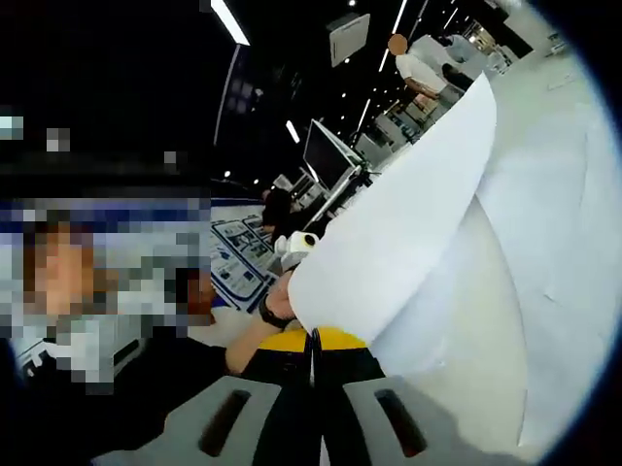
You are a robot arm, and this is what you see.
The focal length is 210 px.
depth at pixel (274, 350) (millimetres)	82
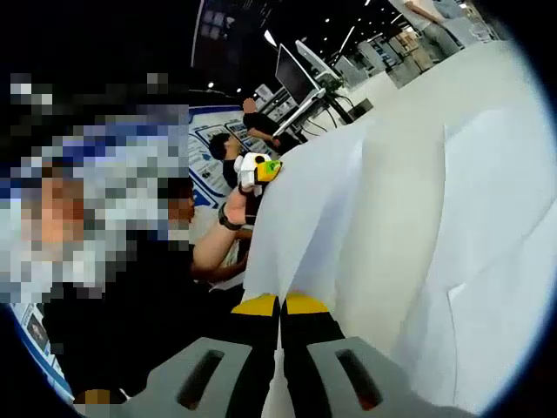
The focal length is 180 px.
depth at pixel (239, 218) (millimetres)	394
